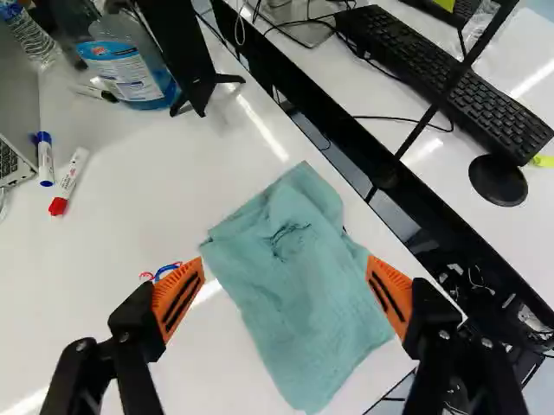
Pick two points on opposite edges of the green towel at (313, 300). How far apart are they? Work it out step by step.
True size ≈ 24.6 cm
Opposite edges: (254, 197), (352, 369)
Size in the image = √((352 − 254)² + (369 − 197)²) = 198 px
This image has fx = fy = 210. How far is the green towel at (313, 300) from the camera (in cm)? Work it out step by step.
Depth = focal length × true size ÷ size in the image = 210 × 24.6 ÷ 198 = 26.1 cm
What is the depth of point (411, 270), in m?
0.276
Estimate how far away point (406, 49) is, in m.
0.376
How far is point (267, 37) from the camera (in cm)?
43.6
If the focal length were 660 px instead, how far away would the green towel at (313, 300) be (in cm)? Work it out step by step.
Depth = focal length × true size ÷ size in the image = 660 × 24.6 ÷ 198 = 82.0 cm
